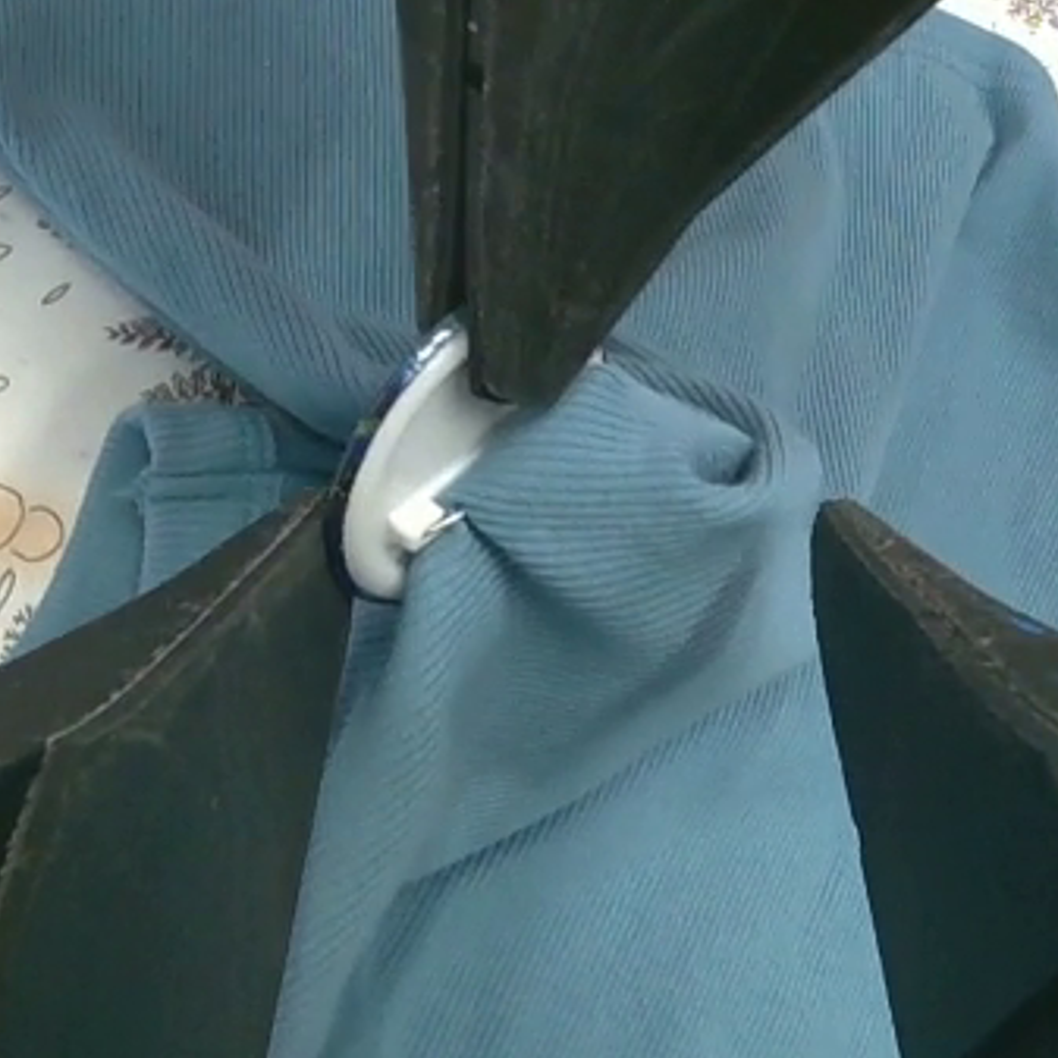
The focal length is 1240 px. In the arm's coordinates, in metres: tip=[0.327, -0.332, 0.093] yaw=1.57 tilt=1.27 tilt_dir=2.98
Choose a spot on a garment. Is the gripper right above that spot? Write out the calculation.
Garment: pixel (585, 896)
Going straight down, the gripper lands at: (579, 521)
Gap right in the image ≈ 0.036 m
Gap up in the image ≈ -0.046 m
Image right, in the arm's axes = (cos(yaw), sin(yaw)) = (cos(1.57), sin(1.57)) = (0.001, 1.000)
Image up, in the arm's axes = (-sin(yaw), cos(yaw)) = (-1.000, 0.001)
Move = gap right × image right + gap up × image up = 0.036 × (0.001, 1.000) + (-0.046) × (-1.000, 0.001) = (0.046, 0.036) m
New position = tip + move = (0.327, -0.332) + (0.046, 0.036) = (0.373, -0.296) m
Length of the move = √(0.046² + 0.036²) = 0.058 m
Lined up (within 0.02 m)? 0.058 ≥ 0.02, so no
